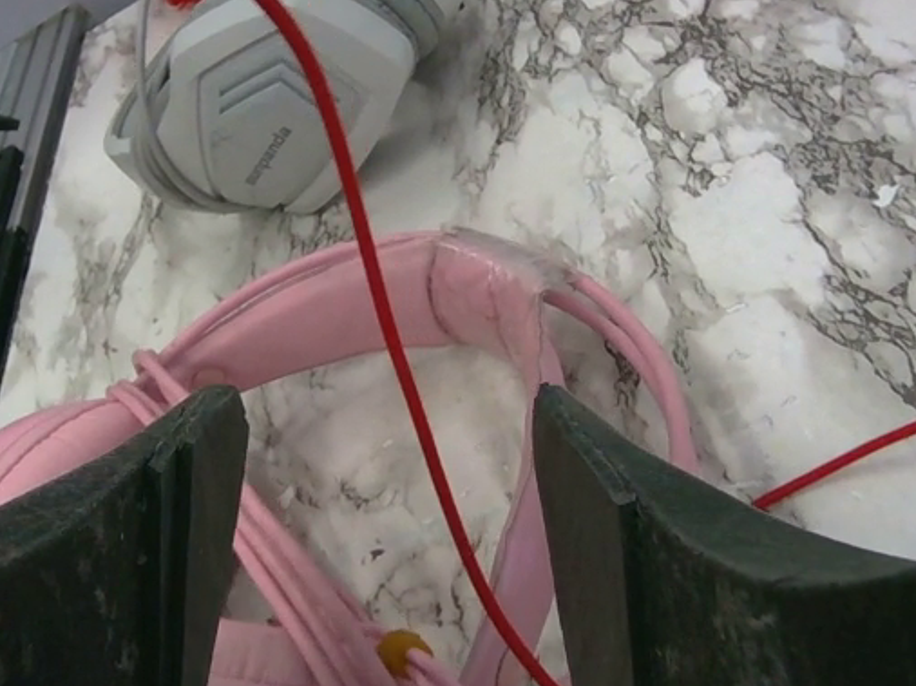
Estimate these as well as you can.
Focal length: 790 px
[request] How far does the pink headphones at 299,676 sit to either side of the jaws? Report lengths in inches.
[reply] Left: 0.7 in.
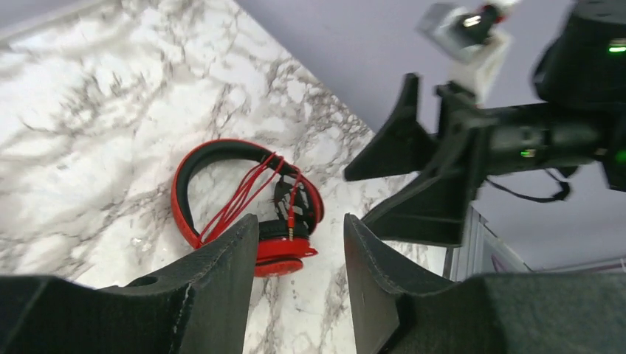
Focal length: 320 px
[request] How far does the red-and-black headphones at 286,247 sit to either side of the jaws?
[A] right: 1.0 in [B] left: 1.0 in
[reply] [B] left: 1.0 in
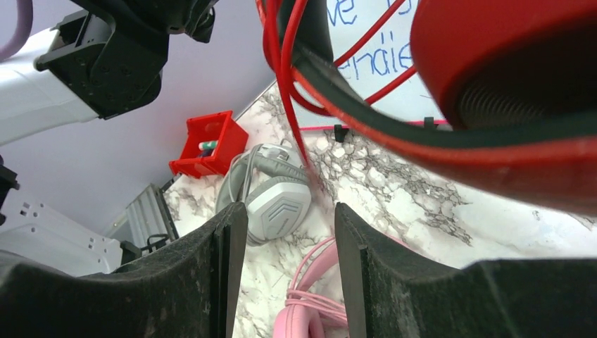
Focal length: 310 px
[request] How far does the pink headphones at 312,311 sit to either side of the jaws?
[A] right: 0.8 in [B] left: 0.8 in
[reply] [A] right: 0.8 in
